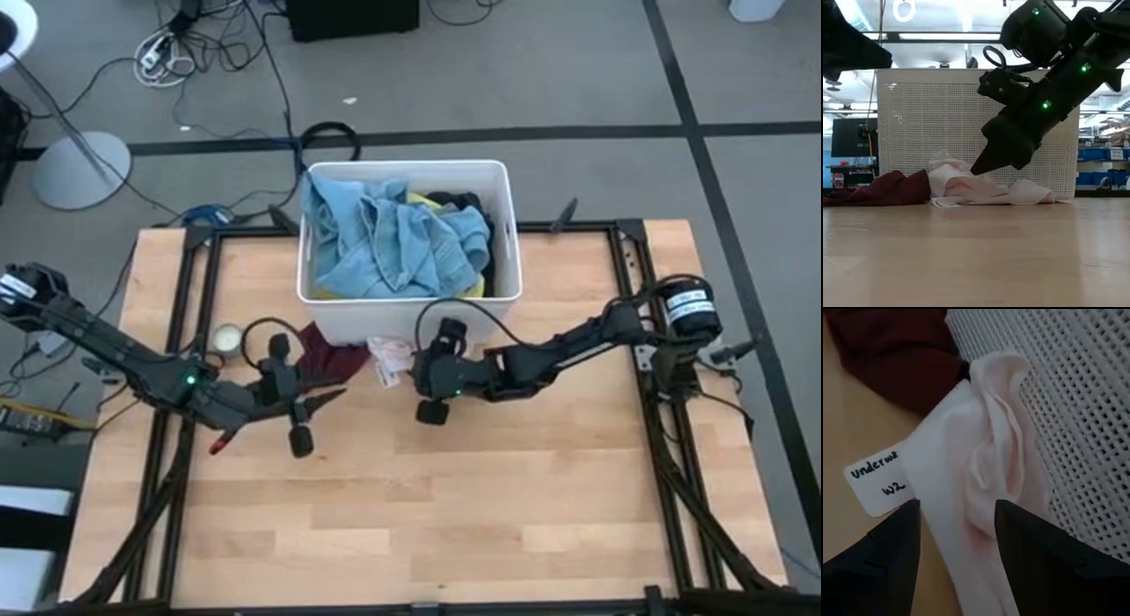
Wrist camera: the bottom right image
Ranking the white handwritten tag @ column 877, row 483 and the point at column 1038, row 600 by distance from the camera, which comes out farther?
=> the white handwritten tag @ column 877, row 483
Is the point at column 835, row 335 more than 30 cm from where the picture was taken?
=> nope
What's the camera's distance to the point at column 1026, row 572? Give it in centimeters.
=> about 8.2 cm
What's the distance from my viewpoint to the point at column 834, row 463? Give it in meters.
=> about 0.148 m
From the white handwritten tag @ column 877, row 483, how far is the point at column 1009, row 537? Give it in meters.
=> about 0.094 m
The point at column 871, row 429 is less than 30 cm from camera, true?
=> yep
